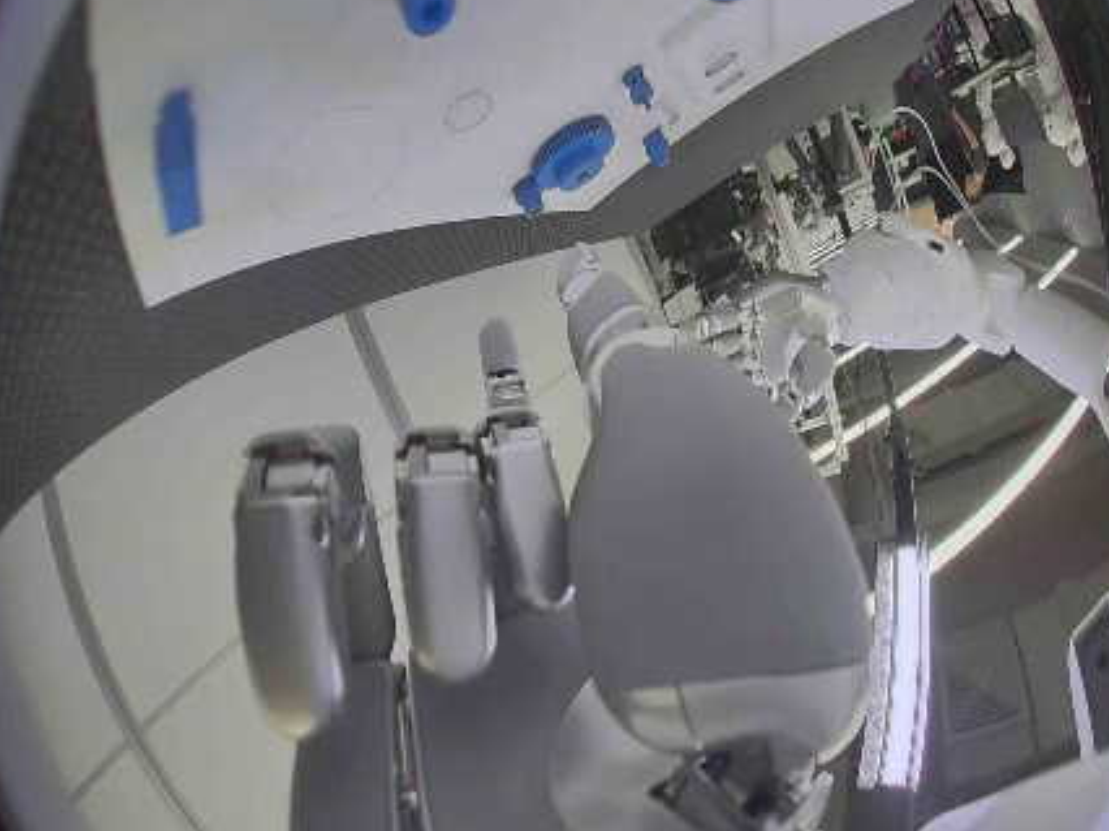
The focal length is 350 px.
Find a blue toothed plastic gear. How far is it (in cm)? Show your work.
Pixel: (574, 154)
Opposite edges: (537, 186), (609, 126)
Size in the image = sqrt((609 - 537)^2 + (186 - 126)^2) = 94 px
Actual size: about 6.0 cm
Distance = focal length * actual size / size in the image = 350 * 6.0 / 94 = 22.3 cm
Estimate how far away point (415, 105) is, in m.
0.119
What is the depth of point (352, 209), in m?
0.153
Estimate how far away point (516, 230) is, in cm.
34.7
